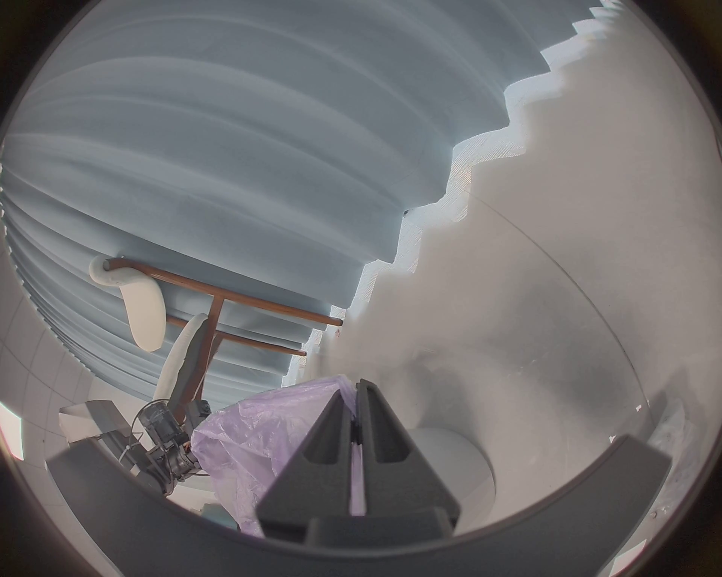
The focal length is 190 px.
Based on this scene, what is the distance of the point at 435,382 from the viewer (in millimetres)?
280

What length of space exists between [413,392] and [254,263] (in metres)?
0.441

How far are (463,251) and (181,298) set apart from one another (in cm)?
85.6

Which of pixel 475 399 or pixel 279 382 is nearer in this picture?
pixel 475 399

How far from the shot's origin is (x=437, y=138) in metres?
0.313

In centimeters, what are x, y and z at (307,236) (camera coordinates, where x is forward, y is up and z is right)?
(45.3, 12.7, -12.5)

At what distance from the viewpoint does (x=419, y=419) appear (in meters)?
0.275

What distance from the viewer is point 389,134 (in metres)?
0.269

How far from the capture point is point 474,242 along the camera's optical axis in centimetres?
29.7

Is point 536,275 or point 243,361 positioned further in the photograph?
point 243,361

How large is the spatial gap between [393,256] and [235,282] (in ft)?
1.422

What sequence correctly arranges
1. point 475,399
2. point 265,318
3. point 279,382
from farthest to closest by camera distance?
1. point 279,382
2. point 265,318
3. point 475,399

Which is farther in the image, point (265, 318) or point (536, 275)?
point (265, 318)

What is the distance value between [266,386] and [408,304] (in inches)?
37.18

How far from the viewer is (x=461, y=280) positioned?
30.1 centimetres

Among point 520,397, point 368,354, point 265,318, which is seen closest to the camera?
point 520,397

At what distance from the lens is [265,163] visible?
30.2 centimetres

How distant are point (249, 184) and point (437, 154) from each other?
0.357 m

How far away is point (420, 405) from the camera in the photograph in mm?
286

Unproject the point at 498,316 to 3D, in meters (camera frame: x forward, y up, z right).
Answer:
(0.231, -0.038, 0.190)

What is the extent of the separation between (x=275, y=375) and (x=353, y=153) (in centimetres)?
102.7

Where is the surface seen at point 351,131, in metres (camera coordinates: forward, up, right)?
(0.255, 0.246, -0.013)

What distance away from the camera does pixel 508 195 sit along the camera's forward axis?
255 mm
